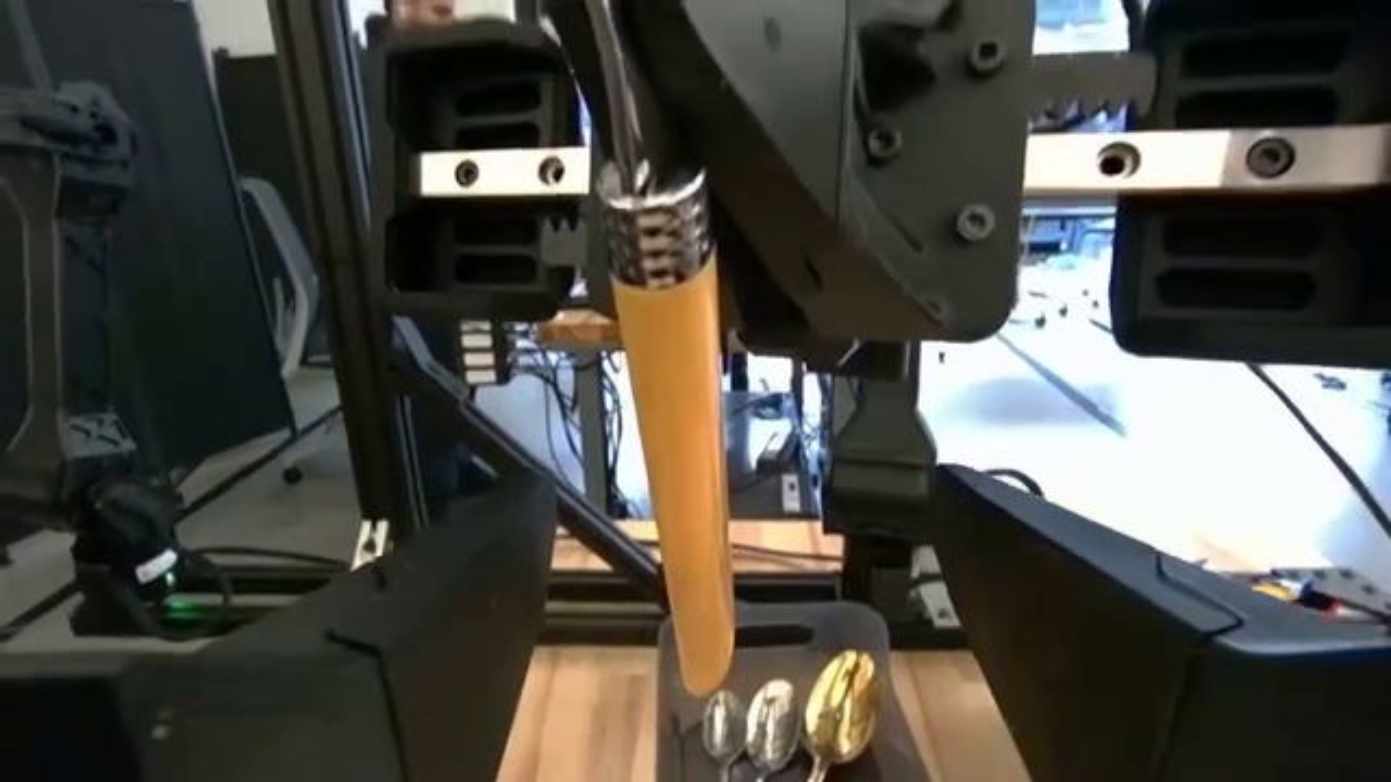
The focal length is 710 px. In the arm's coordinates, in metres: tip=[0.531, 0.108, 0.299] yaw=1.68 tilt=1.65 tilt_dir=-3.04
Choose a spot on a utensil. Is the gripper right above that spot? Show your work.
Utensil: at (677, 435)
Spot straight below the gripper: (760, 507)
Gap right in the image ≈ -0.011 m
Gap up in the image ≈ -0.024 m, ignoring height (the point only appears above the landing spot because of the viewpoint)
Image right, in the arm's axes = (cos(yaw), sin(yaw)) = (cos(1.68), sin(1.68)) = (-0.109, 0.994)
Image up, in the arm's axes = (-sin(yaw), cos(yaw)) = (-0.994, -0.109)
Move = gap right × image right + gap up × image up = -0.011 × (-0.109, 0.994) + (-0.024) × (-0.994, -0.109) = (0.025, -0.008) m
Goal = tip + move = (0.531, 0.108) + (0.025, -0.008) = (0.556, 0.100) m
Distance to move = √(0.025² + (-0.008)²) = 0.026 m
Lined up (within 0.02 m)? 0.026 ≥ 0.02, so no
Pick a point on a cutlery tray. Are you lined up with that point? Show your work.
Cutlery tray: at (857, 631)
Spot straight below the gripper: (760, 507)
Gap right in the image ≈ 0.078 m
Gap up in the image ≈ 0.294 m, ignoring height (the point only appears below the landing spot because of the viewpoint)
Image right, in the arm's axes = (cos(yaw), sin(yaw)) = (cos(1.68), sin(1.68)) = (-0.109, 0.994)
Image up, in the arm's axes = (-sin(yaw), cos(yaw)) = (-0.994, -0.109)
Move = gap right × image right + gap up × image up = 0.078 × (-0.109, 0.994) + 0.294 × (-0.994, -0.109) = (-0.301, 0.045) m
Goal = tip + move = (0.531, 0.108) + (-0.301, 0.045) = (0.230, 0.153) m
Distance to move = √((-0.301)² + 0.045²) = 0.304 m
Lined up (within 0.02 m)? 0.304 ≥ 0.02, so no
